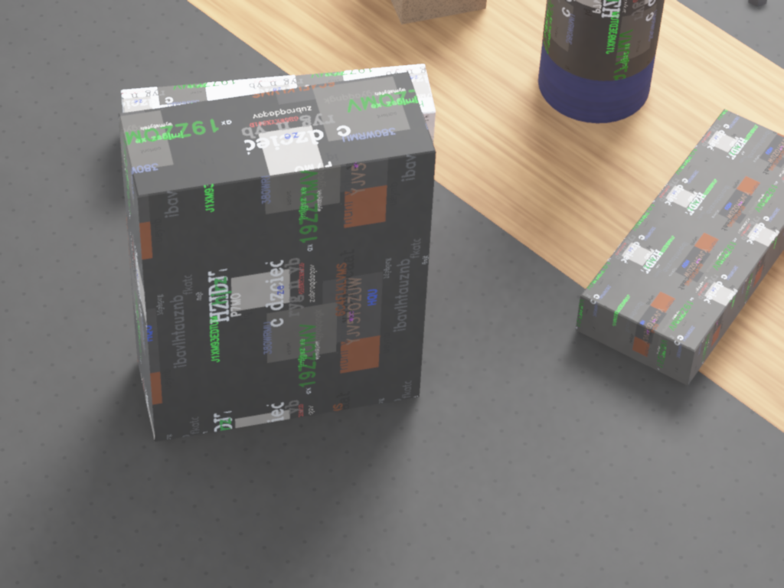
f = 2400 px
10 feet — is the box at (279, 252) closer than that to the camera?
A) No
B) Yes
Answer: B
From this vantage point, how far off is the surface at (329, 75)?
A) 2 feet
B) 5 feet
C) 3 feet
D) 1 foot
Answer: B
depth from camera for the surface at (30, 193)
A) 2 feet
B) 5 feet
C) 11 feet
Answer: B
